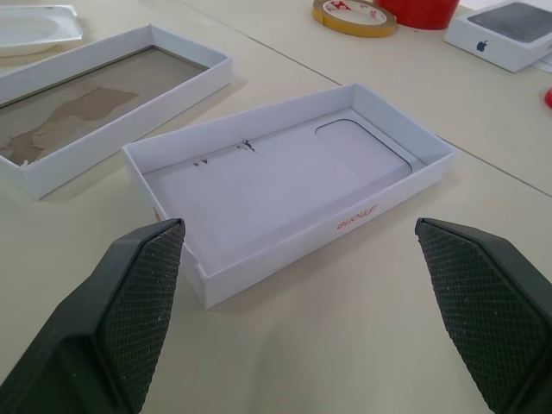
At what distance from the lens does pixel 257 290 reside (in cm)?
16.1

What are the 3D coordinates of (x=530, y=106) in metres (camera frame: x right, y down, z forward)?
(0.252, -0.098, 0.328)

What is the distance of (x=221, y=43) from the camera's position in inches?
13.91

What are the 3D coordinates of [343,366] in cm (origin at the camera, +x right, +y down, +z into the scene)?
(3.0, 6.6, 14.0)

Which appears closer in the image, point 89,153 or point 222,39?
point 89,153

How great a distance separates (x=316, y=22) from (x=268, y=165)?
0.288 meters

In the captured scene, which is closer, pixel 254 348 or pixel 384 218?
pixel 254 348

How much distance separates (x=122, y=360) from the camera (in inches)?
2.40

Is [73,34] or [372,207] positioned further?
[73,34]

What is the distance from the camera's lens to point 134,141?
225 mm

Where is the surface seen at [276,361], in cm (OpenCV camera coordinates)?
(0.2, 6.3, 13.9)

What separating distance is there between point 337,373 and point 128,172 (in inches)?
6.09

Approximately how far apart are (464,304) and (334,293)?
90 millimetres

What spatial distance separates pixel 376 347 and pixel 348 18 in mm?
423

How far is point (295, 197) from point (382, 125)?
0.370ft

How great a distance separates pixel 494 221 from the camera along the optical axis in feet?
0.694

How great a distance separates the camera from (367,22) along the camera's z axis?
1.421 ft

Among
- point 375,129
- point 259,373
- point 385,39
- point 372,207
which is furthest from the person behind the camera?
point 385,39

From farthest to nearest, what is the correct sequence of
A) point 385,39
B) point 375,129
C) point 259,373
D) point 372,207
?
1. point 385,39
2. point 375,129
3. point 372,207
4. point 259,373

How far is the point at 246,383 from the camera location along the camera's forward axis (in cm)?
13.1

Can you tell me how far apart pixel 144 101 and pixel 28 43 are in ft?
0.464

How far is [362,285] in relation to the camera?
0.169 meters

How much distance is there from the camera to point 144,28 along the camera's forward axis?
1.032 ft
